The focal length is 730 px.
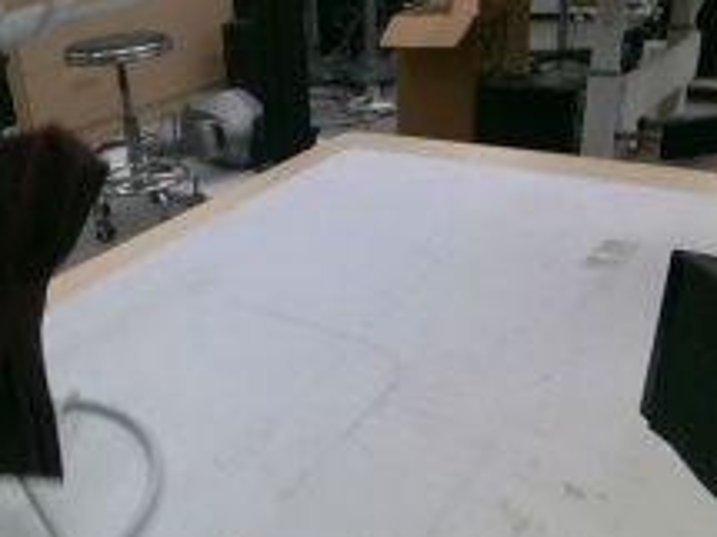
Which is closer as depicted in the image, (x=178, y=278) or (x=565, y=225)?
(x=178, y=278)

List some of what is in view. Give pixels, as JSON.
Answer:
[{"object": "bow tie", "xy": [18, 321]}]

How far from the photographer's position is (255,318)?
0.459 meters

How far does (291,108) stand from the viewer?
159.4 centimetres

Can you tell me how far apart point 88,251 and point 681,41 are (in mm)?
1978

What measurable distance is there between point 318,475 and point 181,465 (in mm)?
65

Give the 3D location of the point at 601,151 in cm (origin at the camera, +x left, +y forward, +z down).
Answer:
(-66.6, 216.2, -33.0)

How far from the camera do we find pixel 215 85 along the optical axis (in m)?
3.508

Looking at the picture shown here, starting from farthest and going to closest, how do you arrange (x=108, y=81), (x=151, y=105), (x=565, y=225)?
1. (x=151, y=105)
2. (x=108, y=81)
3. (x=565, y=225)

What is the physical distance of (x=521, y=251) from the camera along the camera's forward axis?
0.541 meters

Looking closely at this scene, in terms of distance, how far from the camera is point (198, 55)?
3.364m

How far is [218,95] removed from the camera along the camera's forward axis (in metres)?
2.488

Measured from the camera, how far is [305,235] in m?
0.573

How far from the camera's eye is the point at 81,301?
48.1 cm

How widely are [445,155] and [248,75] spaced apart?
8.761 feet

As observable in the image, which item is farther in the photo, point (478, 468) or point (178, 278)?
point (178, 278)

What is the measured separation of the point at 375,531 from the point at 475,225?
0.320m

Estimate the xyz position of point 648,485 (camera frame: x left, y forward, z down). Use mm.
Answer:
(-120, 336, 91)
